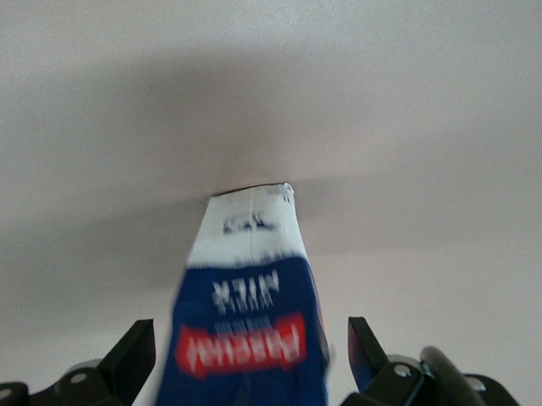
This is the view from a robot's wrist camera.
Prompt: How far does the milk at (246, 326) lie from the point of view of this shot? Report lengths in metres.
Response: 0.148

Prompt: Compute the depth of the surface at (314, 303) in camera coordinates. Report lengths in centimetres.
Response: 15.9

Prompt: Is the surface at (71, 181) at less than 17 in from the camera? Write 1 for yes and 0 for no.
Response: 1

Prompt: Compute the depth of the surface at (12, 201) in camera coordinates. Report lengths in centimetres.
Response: 28.0

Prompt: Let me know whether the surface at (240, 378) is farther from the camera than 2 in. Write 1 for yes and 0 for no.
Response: 1

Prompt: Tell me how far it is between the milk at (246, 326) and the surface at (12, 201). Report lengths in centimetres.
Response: 25.7

